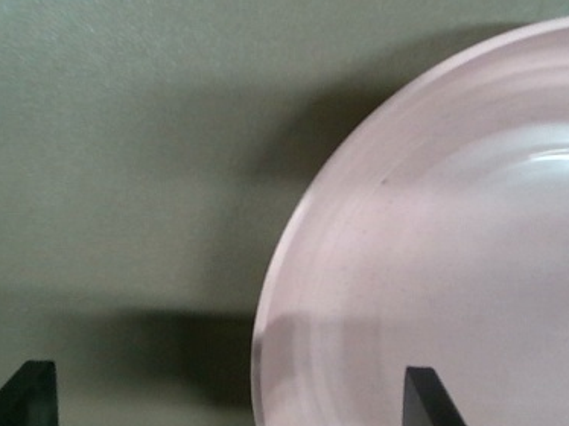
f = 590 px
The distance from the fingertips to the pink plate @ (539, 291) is 4.1 inches.
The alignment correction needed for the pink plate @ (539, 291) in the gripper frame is 3.9 inches to the right and 0.9 inches up.
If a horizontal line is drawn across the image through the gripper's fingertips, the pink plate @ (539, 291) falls above it.
